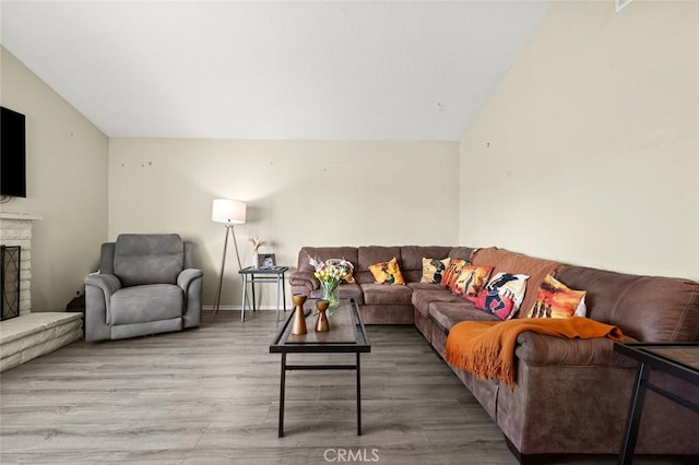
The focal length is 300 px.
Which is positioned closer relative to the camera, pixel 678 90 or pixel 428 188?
pixel 678 90

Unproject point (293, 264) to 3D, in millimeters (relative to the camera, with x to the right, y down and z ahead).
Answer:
(-817, 468, 4391)

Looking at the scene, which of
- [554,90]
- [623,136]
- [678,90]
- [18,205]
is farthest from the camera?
[18,205]

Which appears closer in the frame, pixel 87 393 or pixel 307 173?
pixel 87 393

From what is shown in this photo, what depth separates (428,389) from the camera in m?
2.12

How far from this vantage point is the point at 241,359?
2641mm

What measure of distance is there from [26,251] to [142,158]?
1758mm

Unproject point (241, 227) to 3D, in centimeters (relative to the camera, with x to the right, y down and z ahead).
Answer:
(-154, -7, 433)

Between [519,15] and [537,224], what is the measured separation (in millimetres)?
1827

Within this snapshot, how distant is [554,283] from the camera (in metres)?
2.03

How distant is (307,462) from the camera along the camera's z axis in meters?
1.47

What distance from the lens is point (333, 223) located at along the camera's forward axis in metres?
4.41

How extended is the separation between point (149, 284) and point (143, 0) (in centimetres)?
282

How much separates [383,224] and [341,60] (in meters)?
2.20

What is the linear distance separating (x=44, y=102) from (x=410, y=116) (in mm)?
4151

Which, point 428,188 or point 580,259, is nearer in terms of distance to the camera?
point 580,259

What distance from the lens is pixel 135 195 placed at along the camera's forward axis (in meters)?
4.25

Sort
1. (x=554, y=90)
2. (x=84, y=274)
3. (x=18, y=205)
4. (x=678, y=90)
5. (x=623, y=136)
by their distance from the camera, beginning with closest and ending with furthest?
1. (x=678, y=90)
2. (x=623, y=136)
3. (x=554, y=90)
4. (x=18, y=205)
5. (x=84, y=274)

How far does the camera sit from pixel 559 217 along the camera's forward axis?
248cm

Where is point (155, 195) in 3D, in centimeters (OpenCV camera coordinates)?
(-273, -52, 426)

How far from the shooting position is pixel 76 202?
370 cm

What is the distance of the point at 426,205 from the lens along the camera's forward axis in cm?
446

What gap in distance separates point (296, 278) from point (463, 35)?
3.06m
